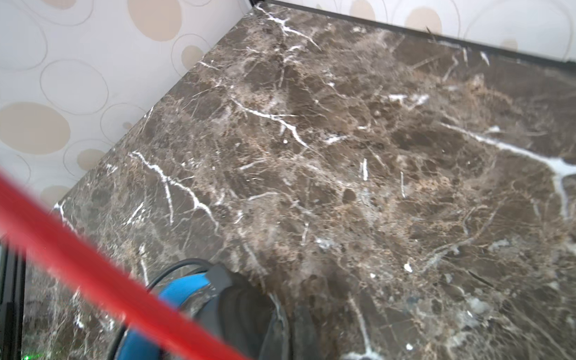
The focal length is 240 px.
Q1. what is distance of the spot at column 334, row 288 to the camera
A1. 222 mm from the camera.

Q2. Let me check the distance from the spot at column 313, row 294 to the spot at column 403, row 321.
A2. Approximately 79 mm.

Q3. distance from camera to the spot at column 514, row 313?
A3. The depth is 167 mm.

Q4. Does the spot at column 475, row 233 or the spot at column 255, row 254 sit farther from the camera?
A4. I think the spot at column 255, row 254.

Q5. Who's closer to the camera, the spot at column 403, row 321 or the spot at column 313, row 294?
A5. The spot at column 403, row 321 is the nearer one.

